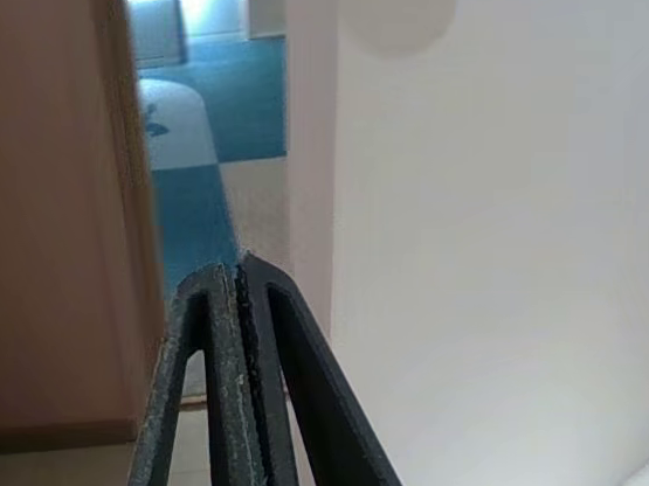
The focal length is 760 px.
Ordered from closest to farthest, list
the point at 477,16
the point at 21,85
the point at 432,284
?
the point at 477,16 → the point at 432,284 → the point at 21,85

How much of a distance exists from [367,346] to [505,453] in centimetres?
31.2

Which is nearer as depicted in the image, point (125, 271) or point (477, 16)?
point (477, 16)

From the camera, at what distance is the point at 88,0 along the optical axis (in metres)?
0.813

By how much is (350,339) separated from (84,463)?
0.723 m

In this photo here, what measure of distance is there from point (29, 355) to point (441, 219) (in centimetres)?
73.0

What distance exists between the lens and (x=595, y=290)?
76.4 centimetres

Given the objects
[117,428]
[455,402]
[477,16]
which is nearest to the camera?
[477,16]

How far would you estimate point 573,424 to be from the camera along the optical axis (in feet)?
2.859

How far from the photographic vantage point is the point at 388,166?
487mm

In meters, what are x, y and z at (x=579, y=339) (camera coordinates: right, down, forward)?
(0.238, 0.096, 0.785)

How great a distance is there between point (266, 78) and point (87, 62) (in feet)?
5.664

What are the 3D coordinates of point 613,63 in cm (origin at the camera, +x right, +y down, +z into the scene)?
(20.3, -12.8, 62.2)

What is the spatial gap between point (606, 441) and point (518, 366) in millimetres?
316

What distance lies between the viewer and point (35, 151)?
0.892m

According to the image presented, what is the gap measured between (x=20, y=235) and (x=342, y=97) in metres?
0.651

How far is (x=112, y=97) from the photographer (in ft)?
2.879

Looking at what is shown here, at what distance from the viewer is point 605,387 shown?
0.888m

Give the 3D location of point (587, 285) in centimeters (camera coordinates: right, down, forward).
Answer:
(23.1, 4.2, 74.7)

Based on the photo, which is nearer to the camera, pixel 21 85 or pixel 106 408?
pixel 21 85

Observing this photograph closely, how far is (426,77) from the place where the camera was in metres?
0.480

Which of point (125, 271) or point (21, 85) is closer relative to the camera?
point (21, 85)

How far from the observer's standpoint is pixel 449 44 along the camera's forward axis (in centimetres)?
48.3
